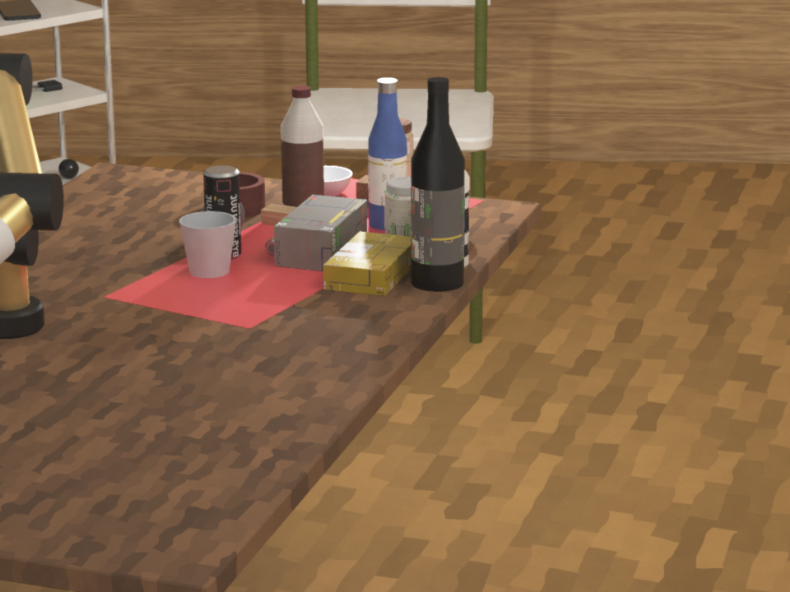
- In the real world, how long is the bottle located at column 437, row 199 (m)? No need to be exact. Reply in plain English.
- Around 0.3 m, longest side.
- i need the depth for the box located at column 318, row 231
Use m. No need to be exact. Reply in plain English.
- Depth: 3.1 m.
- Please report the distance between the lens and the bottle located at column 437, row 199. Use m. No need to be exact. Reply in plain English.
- Approximately 3.0 m.
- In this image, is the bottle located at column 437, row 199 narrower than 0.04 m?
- no
